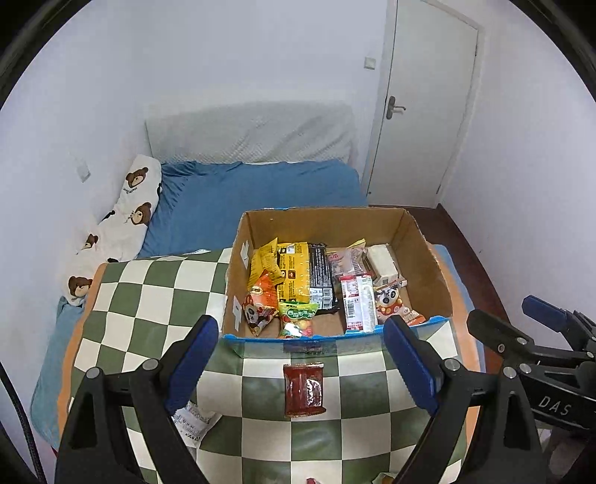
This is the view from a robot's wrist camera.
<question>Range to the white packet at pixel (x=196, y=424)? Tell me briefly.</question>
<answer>About 272 millimeters.</answer>
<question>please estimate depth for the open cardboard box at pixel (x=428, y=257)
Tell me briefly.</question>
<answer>Approximately 372 millimeters.</answer>
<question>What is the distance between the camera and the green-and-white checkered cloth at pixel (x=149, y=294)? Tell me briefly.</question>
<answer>Roughly 396 millimeters from the viewpoint.</answer>
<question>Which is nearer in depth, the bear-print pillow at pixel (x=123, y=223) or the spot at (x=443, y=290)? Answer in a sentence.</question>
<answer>The spot at (x=443, y=290) is in front.</answer>
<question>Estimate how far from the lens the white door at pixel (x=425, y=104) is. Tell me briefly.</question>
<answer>Looks like 1344 millimeters.</answer>
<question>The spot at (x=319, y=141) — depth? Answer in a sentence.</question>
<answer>The depth is 1519 millimeters.</answer>
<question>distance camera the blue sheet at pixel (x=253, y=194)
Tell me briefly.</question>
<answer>Around 1288 millimeters.</answer>
